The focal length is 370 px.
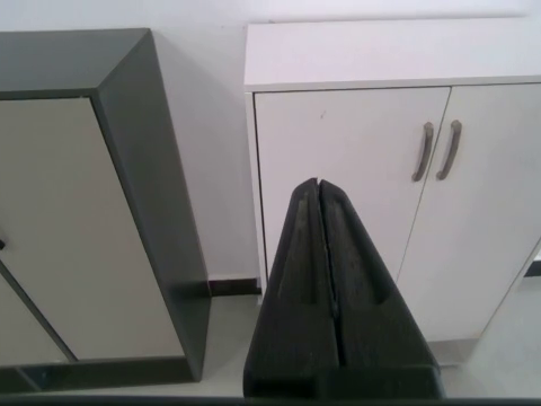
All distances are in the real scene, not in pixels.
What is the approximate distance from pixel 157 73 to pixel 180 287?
408 mm

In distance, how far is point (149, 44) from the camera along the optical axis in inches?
24.25

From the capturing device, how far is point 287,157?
1.598 ft

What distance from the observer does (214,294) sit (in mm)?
1049

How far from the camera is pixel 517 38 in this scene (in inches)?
20.95

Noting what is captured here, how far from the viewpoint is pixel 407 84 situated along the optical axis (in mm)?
432

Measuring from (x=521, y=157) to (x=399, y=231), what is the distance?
19.9 centimetres

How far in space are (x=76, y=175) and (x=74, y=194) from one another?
0.03 m

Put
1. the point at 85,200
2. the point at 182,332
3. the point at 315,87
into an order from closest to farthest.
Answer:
the point at 315,87 < the point at 85,200 < the point at 182,332

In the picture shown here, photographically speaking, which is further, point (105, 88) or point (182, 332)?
point (182, 332)

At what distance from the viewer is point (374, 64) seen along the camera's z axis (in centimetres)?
46.6

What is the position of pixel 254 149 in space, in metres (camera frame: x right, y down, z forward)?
(-0.020, -0.069, 0.479)

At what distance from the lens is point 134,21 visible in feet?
2.04

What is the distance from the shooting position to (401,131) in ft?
1.53

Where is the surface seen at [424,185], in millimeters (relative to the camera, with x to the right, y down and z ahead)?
(224, -25, 521)

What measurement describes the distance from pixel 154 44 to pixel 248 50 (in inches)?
8.46

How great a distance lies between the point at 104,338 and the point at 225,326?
323 mm

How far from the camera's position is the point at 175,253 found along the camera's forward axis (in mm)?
726

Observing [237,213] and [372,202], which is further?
[237,213]

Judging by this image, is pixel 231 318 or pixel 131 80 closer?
pixel 131 80

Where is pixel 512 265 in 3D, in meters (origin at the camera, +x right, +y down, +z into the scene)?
(0.440, 0.114, 0.640)

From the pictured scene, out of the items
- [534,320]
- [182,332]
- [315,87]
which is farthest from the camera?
[534,320]

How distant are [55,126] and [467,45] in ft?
1.84
